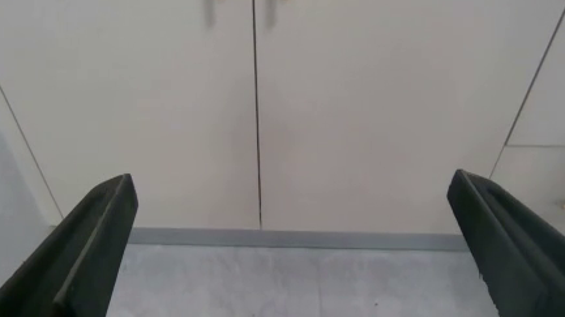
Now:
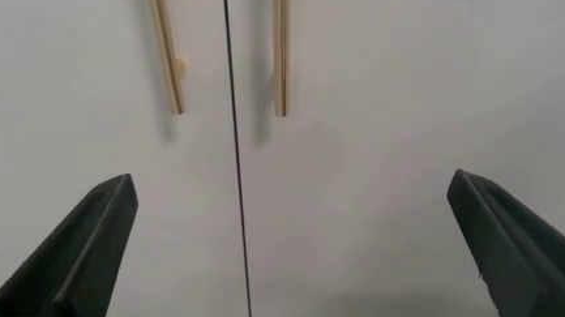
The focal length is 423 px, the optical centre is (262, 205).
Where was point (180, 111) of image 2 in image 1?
out of view
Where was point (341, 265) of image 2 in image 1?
[322, 126]
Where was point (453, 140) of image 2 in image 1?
[385, 20]
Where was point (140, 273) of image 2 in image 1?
[184, 135]
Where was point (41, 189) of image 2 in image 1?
[128, 61]
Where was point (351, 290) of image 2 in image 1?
[330, 150]
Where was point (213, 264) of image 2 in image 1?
[235, 125]
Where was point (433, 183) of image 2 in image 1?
[376, 53]
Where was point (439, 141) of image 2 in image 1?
[376, 21]
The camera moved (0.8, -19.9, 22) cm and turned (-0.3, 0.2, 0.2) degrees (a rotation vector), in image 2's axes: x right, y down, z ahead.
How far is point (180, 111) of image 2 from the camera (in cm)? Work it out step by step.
In image 1: out of view, so can't triangulate
Depth ≈ 32.0 cm
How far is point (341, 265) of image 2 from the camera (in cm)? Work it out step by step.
In image 1: (322, 126)
Lens distortion: small
With the camera's turn undone = (322, 126) rotated by (0.3, -0.2, -0.2) degrees = (320, 124)
Disparity in y = 124 - 265 = -141 px
Pixels from centre = 124 - 205 = -81 px
Depth = (focal length · move down - pixels from centre · move ahead) / disparity = (423 · (-19.9) - (-81) · 22) / (-141) = (-8417.7 - (-1782)) / (-141) = -6635.7 / (-141) = 47.1 cm
